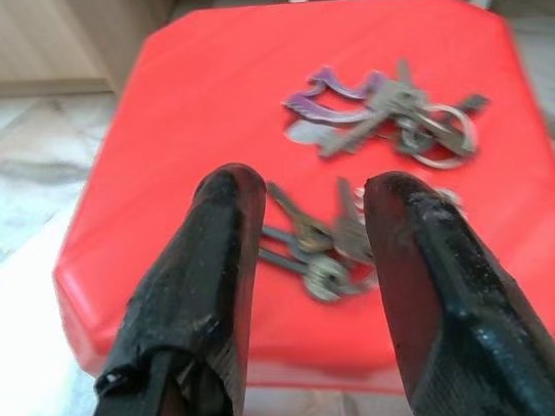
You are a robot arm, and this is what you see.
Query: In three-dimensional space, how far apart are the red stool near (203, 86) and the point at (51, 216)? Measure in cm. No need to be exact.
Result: 68
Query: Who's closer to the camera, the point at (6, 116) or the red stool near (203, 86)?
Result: red stool near (203, 86)
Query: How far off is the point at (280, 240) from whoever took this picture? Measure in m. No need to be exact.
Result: 0.19
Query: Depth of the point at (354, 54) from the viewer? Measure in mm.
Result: 256
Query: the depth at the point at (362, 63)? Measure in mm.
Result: 250
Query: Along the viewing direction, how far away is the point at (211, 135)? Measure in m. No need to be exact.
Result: 0.23
